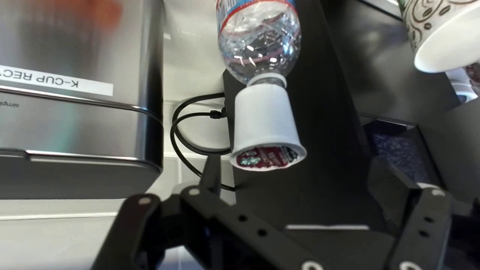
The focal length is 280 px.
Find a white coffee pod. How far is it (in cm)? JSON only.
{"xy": [269, 149], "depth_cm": 16.8}
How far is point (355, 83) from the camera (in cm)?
23.4
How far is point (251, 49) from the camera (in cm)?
19.7
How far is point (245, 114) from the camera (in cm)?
17.8
